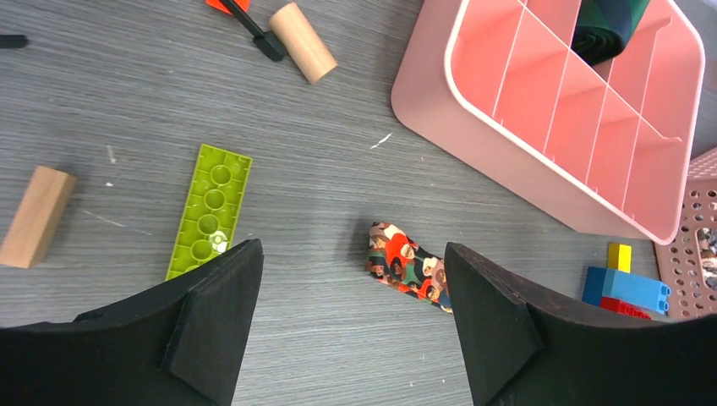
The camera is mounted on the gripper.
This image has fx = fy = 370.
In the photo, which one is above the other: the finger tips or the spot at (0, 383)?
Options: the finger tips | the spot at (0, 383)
the finger tips
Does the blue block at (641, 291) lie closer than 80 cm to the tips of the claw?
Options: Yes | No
Yes
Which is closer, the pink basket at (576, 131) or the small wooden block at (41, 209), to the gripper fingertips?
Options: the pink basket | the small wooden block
the small wooden block
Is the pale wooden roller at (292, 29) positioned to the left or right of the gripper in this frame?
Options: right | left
left
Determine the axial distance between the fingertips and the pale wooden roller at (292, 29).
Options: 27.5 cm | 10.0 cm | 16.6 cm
16.6 cm
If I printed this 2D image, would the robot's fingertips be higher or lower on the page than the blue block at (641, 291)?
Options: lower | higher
higher
